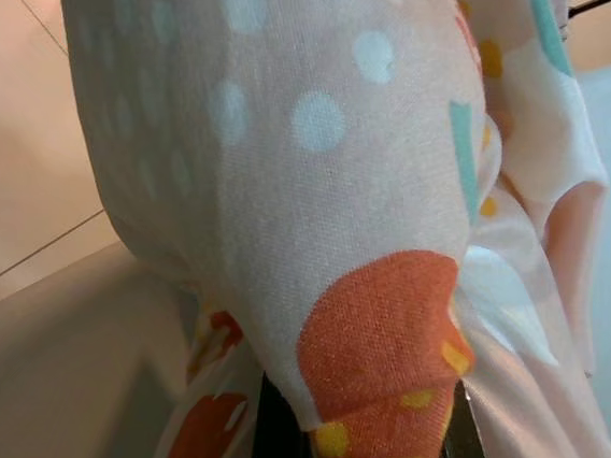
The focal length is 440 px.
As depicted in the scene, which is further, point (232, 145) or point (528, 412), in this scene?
point (528, 412)

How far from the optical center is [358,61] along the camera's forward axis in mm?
62

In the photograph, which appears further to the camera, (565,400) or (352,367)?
(565,400)

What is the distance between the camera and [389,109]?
61mm

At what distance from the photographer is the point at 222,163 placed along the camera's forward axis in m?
0.06

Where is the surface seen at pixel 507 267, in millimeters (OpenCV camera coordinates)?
(52, 10, 112)

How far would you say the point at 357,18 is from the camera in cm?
6.5

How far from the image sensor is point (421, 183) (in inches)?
2.35

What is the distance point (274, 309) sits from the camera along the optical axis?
0.06m

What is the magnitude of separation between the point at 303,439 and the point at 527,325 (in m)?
0.07

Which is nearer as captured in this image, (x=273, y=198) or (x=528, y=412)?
(x=273, y=198)

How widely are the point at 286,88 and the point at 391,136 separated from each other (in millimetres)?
16

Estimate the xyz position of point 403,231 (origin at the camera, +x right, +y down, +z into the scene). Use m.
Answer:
(0.013, 0.000, 0.058)

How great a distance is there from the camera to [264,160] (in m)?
0.06

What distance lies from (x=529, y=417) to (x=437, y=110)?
0.221 ft

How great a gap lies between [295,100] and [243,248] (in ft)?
0.07

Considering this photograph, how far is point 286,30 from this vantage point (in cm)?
6.3

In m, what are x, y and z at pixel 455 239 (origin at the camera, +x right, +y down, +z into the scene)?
(0.021, 0.001, 0.061)

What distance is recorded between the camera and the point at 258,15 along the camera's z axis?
6.4 cm
